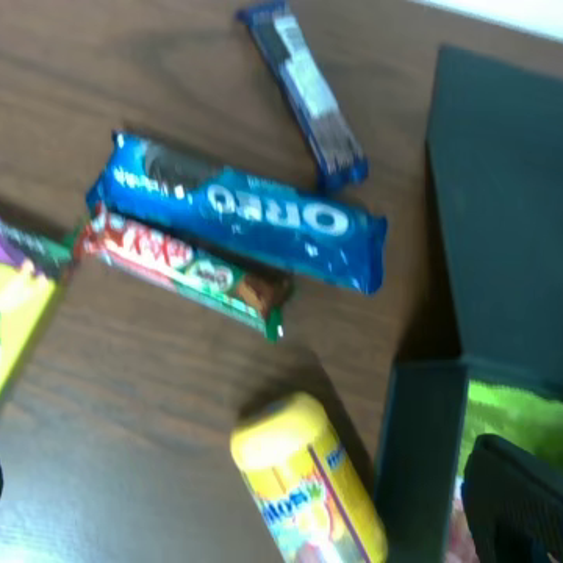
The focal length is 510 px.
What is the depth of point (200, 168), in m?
0.29
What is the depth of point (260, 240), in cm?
30.1
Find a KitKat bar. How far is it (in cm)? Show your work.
Pixel: (246, 294)
Edge pixels: (86, 225), (279, 308)
Apparent size = sqrt((279 - 86)^2 + (308 - 225)^2) = 210 px
Physical size ≈ 12.6 cm
Distance from the camera = focal length * physical size / apparent size = 510 * 12.6 / 210 = 30.6 cm
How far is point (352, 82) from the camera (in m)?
0.36
